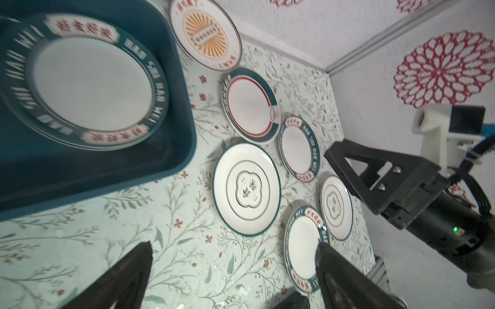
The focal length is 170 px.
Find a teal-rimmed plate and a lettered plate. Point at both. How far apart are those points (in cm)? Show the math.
Teal-rimmed plate: at (251, 108), depth: about 42.8 cm
Lettered plate: at (306, 233), depth: about 44.8 cm
Gap across the image: about 33.3 cm
Depth gap = 44.8 - 42.8 = 2.0 cm
Total distance = sqrt(gap across the image^2 + depth gap^2) = sqrt(33.3^2 + 2.0^2) = 33.4 cm
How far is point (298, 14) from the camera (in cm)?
49.1
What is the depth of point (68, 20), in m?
0.230
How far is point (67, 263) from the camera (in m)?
0.207
